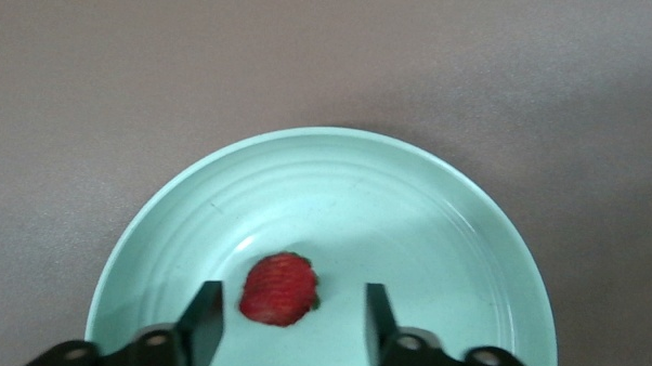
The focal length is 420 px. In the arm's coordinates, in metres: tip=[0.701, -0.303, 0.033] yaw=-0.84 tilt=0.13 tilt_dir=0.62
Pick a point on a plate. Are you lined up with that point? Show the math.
Plate: pixel (445, 233)
Where the gripper would land: (293, 318)
Offset right in the picture ≈ 0.068 m
Offset up in the picture ≈ 0.029 m
Picture right, in the arm's axes = (cos(yaw), sin(yaw)) = (cos(-0.84), sin(-0.84)) = (0.667, -0.745)
Picture up, in the arm's axes = (-sin(yaw), cos(yaw)) = (0.745, 0.667)
Move = offset right · picture right + offset up · picture up = 0.068 · (0.667, -0.745) + 0.029 · (0.745, 0.667) = (0.067, -0.031) m
New position = tip + move = (0.701, -0.303) + (0.067, -0.031) = (0.768, -0.334) m
Distance to move = √(0.067² + (-0.031)²) = 0.074 m
Lined up (within 0.02 m)? 0.074 ≥ 0.02, so no
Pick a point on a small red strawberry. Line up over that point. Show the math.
Small red strawberry: pixel (281, 288)
Where the gripper would land: (293, 318)
Offset right in the picture ≈ -0.005 m
Offset up in the picture ≈ 0.011 m
Picture right, in the arm's axes = (cos(yaw), sin(yaw)) = (cos(-0.84), sin(-0.84)) = (0.667, -0.745)
Picture up, in the arm's axes = (-sin(yaw), cos(yaw)) = (0.745, 0.667)
Move = offset right · picture right + offset up · picture up = -0.005 · (0.667, -0.745) + 0.011 · (0.745, 0.667) = (0.005, 0.011) m
New position = tip + move = (0.701, -0.303) + (0.005, 0.011) = (0.706, -0.292) m
Distance to move = √(0.005² + 0.011²) = 0.012 m
Lined up before the move (within 0.02 m)? 0.012 < 0.02, so yes
